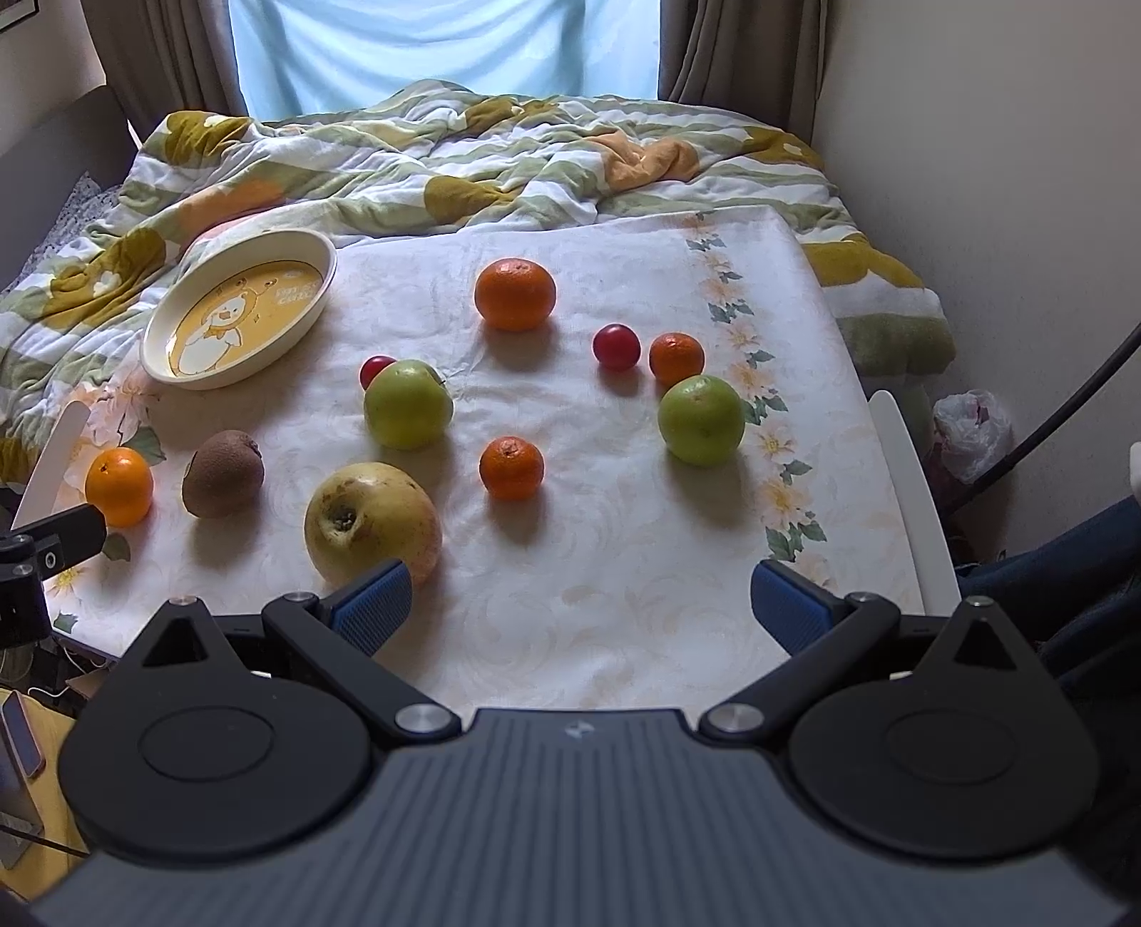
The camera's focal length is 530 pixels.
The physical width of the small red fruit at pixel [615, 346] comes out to 3.1 cm.
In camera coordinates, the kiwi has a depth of 26.2 cm.
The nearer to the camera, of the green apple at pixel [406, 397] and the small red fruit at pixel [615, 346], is the green apple.
